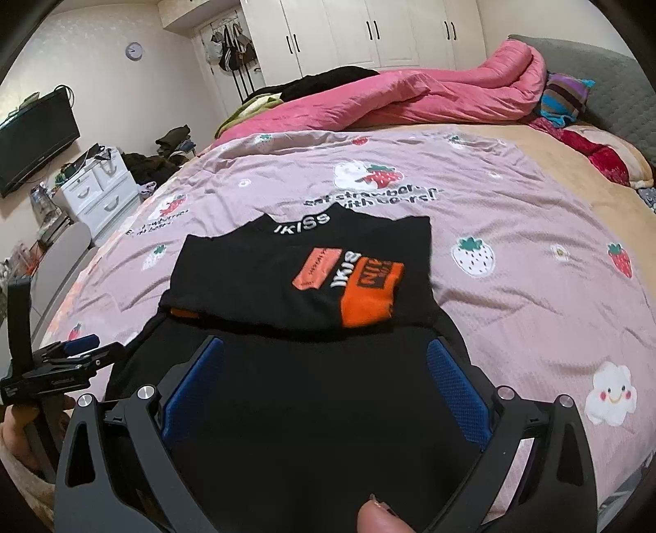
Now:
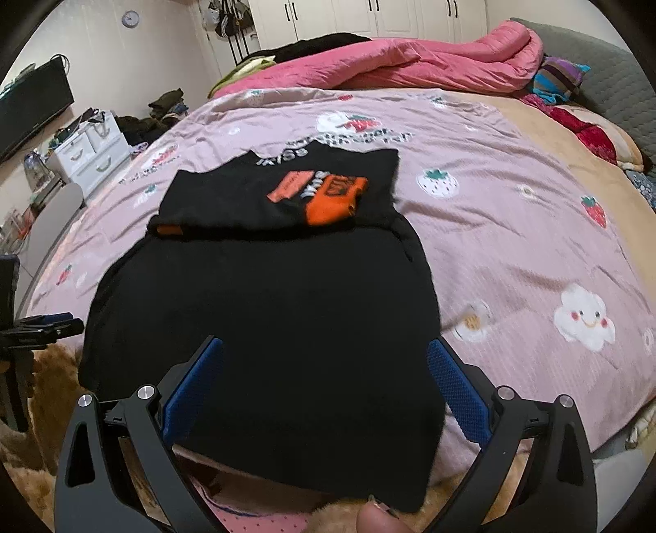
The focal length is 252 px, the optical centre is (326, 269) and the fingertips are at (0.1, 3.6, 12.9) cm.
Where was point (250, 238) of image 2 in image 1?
[278, 336]
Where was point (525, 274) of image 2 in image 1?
[564, 367]
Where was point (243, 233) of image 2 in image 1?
[269, 330]
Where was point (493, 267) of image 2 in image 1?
[535, 369]
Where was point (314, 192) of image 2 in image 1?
[345, 281]
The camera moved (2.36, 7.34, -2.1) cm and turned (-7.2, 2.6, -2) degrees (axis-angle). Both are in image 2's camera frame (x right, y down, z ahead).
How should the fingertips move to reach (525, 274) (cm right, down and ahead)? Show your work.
In image 1: (564, 367)
Lens distortion: too large to triangulate
Depth ≈ 17.8 cm
Right of the camera ≈ 18.4 cm
Down from the camera ≈ 0.5 cm
Offset = (right, down, depth) − fingertips = (18.4, 0.5, 17.8) − (0.1, 3.6, 12.9) = (18.3, -3.1, 4.9) cm
If I closed now, would that point be between the fingertips? no
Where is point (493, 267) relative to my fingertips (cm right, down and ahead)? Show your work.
In image 1: (535, 369)
Lens distortion: too large to triangulate
Depth ≈ 18.4 cm
Right of the camera ≈ 14.5 cm
Down from the camera ≈ -0.2 cm
Offset = (right, down, depth) − fingertips = (14.5, -0.2, 18.4) − (0.1, 3.6, 12.9) = (14.4, -3.8, 5.5) cm
If I closed now, would that point be between the fingertips? no
